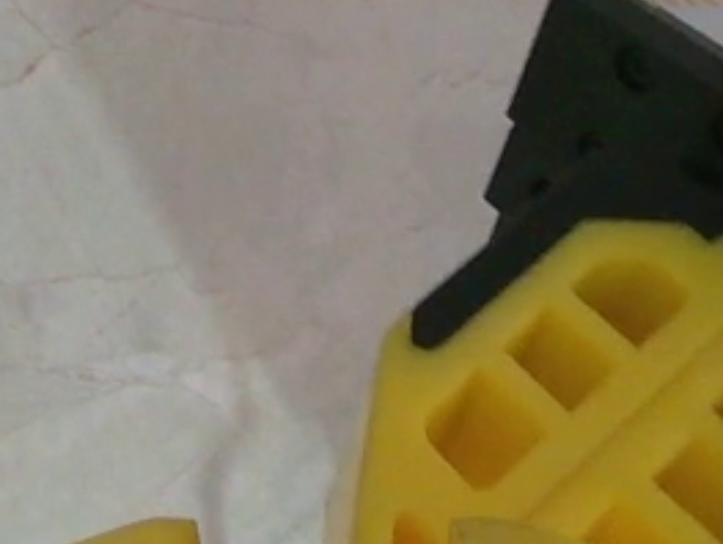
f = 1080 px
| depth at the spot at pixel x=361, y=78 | 43.6cm |
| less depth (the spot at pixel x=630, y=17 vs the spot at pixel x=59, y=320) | The spot at pixel x=630, y=17 |
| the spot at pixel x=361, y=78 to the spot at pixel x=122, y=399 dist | 17.3cm |
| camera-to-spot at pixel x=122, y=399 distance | 33.3cm |
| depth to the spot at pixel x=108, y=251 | 31.9cm |
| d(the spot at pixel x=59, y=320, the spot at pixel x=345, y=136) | 16.3cm |
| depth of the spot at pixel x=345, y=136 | 43.0cm |
